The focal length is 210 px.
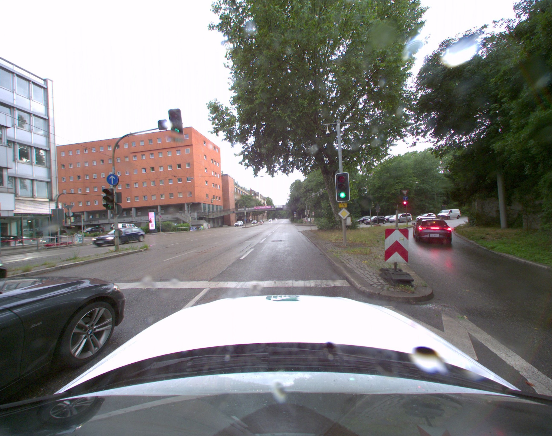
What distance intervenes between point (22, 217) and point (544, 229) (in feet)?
131

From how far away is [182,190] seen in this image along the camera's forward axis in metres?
56.9

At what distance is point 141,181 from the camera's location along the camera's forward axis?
59.0 meters

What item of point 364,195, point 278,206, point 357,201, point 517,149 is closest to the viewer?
point 517,149

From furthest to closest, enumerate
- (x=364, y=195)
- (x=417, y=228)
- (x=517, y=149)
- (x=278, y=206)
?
(x=278, y=206), (x=364, y=195), (x=417, y=228), (x=517, y=149)

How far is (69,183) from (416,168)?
10503 cm

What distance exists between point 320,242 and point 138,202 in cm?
6438

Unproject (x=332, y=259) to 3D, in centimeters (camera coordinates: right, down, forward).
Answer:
(184, 148, 726)

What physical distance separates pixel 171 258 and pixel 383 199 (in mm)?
59203

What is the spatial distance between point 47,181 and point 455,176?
42792 millimetres

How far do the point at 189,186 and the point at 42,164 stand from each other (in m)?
33.2

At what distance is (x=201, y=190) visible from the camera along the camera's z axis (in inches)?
2358

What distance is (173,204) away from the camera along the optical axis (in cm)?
5983

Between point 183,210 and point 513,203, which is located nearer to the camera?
point 513,203

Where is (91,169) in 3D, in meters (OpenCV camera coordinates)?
(-56.62, -13.89, 61.92)

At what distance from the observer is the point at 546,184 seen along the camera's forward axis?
8770mm

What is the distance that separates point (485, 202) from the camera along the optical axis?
59.7 feet

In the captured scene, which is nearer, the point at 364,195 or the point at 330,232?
the point at 330,232

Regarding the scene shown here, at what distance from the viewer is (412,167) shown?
58.5 meters

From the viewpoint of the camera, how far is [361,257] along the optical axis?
7.12 meters

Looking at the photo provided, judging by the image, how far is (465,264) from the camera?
22.4ft

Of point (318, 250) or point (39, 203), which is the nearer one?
point (318, 250)

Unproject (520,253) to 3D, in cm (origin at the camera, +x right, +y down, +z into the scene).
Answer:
(952, 142, 817)
